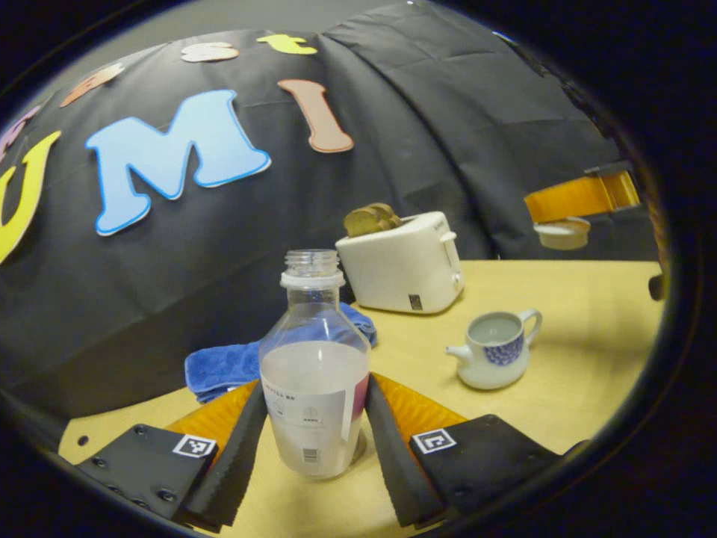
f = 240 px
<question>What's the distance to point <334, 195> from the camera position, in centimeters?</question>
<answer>46.5 cm.</answer>
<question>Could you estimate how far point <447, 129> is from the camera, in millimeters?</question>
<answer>541 mm.</answer>
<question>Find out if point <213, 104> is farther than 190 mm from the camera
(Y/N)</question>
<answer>Y.</answer>
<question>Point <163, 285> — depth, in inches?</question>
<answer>11.7 in.</answer>
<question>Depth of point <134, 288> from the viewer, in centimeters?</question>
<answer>26.6 cm.</answer>
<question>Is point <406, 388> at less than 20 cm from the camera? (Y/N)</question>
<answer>Y.</answer>
